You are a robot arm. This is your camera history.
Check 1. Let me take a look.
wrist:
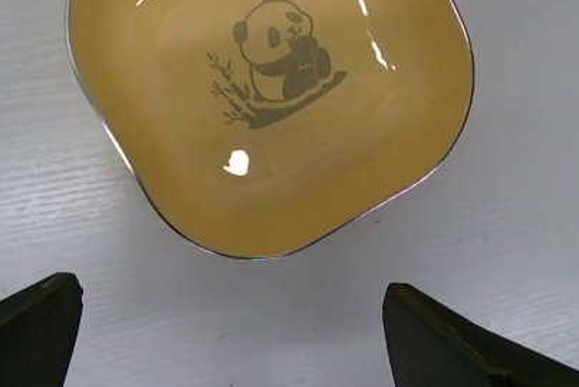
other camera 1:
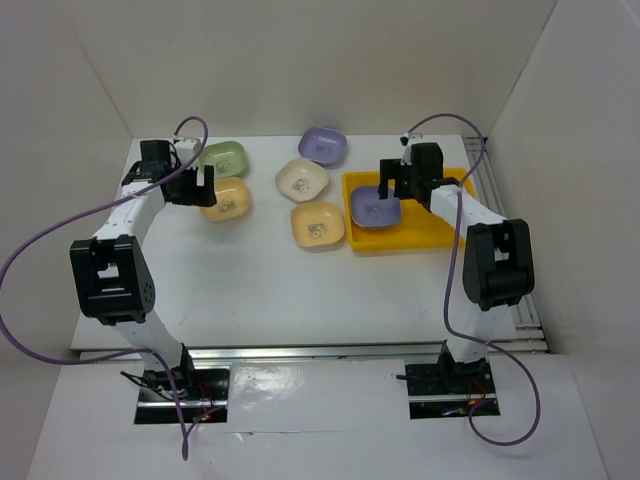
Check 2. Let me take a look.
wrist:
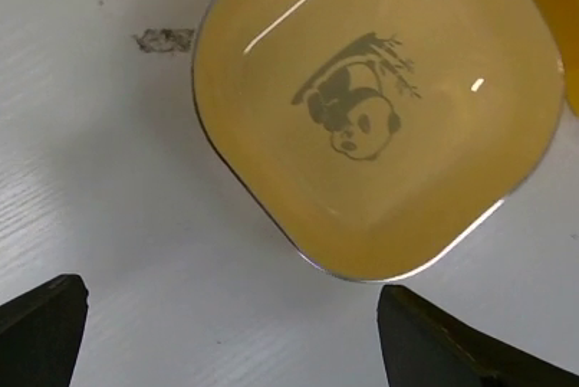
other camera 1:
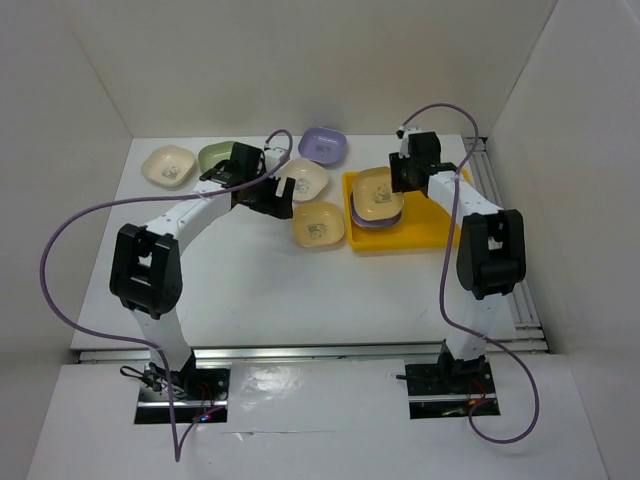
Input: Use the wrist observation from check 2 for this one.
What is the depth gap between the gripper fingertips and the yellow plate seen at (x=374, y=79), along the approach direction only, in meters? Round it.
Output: approximately 0.14 metres
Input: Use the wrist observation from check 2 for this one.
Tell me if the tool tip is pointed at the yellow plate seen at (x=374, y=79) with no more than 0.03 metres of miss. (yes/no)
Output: no
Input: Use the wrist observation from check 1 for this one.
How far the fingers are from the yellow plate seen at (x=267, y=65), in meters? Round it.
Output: approximately 0.14 metres
